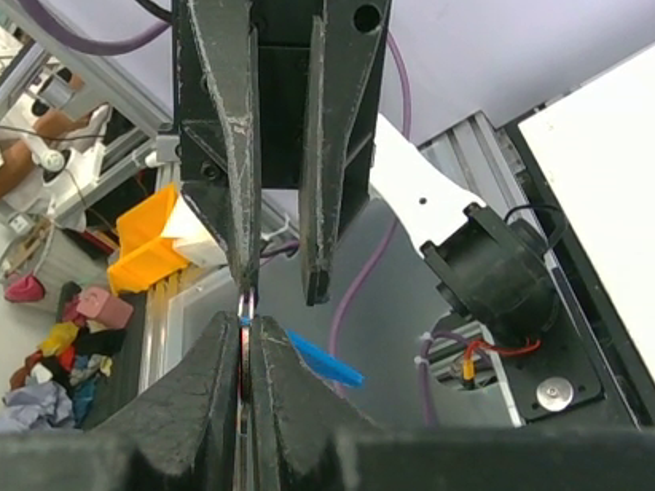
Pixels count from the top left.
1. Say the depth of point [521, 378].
578 millimetres
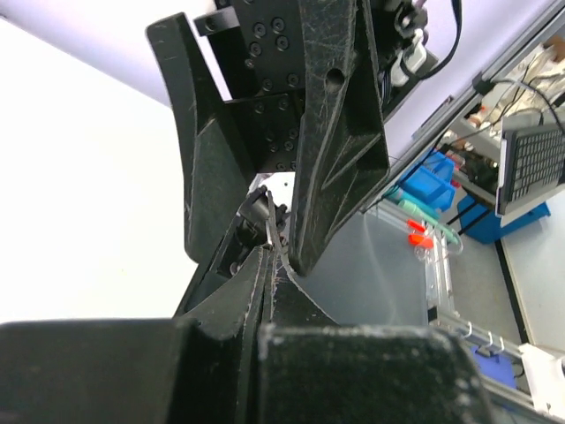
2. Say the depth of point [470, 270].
2404 millimetres
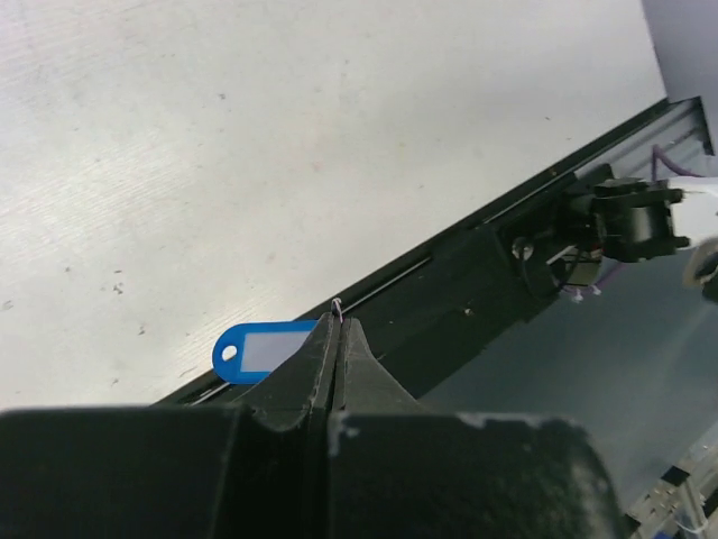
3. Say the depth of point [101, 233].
382 millimetres
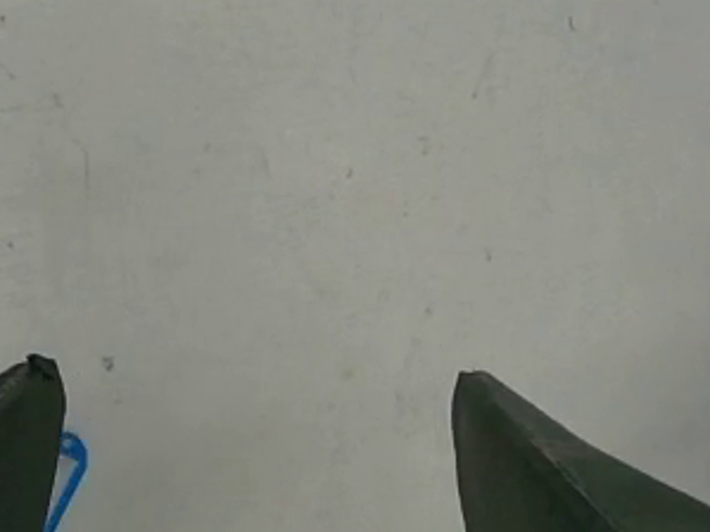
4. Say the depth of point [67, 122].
322 millimetres
